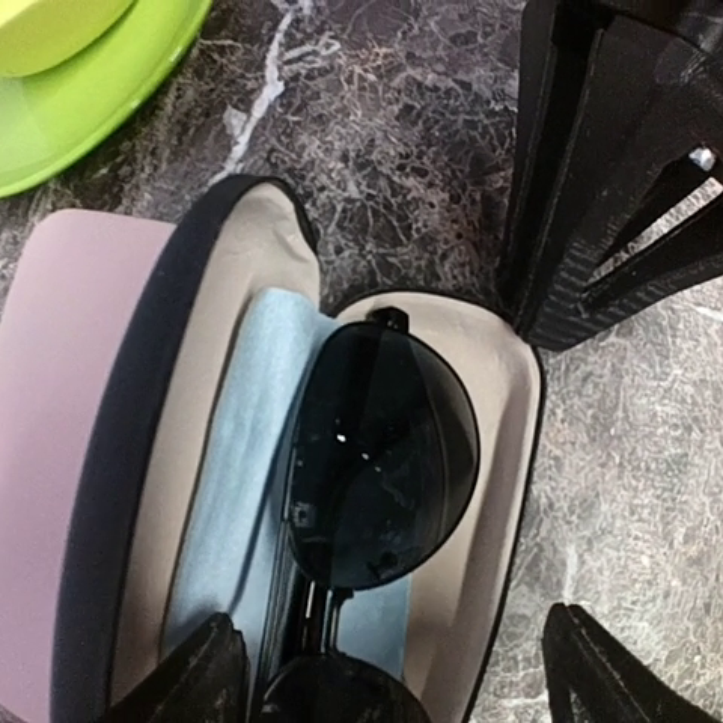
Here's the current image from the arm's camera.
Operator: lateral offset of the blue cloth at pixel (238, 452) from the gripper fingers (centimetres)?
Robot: left by 3.1
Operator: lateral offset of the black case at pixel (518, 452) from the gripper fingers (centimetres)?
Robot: right by 3.3
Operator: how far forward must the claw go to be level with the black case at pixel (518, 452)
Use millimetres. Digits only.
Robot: 50
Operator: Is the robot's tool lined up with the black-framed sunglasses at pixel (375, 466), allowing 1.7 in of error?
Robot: yes
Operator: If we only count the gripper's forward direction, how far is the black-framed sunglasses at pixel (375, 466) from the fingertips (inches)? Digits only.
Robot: 1.3
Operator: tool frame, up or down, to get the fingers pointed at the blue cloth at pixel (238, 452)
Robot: up
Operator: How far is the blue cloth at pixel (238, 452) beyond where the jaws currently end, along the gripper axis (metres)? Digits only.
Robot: 0.020
